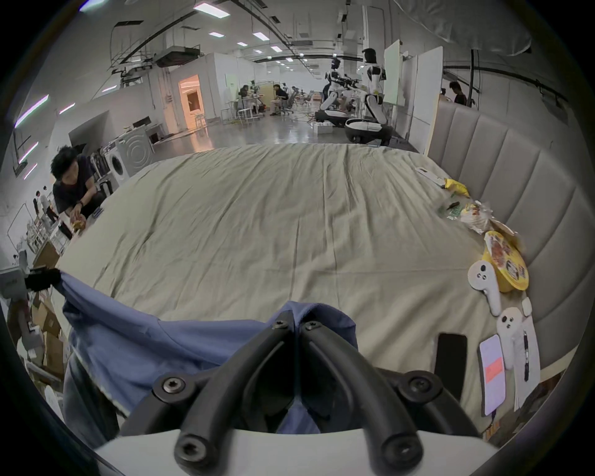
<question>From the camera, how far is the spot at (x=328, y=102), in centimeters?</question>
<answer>296.6 cm</answer>
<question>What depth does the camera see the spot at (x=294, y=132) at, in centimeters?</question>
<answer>311.0 cm</answer>
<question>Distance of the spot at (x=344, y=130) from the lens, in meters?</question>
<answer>2.973 m</answer>
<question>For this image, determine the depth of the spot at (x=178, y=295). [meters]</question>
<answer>0.271 m</answer>
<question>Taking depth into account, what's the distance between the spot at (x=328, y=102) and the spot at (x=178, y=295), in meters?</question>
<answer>4.111 m</answer>
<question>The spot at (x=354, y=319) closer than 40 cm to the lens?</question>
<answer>Yes</answer>
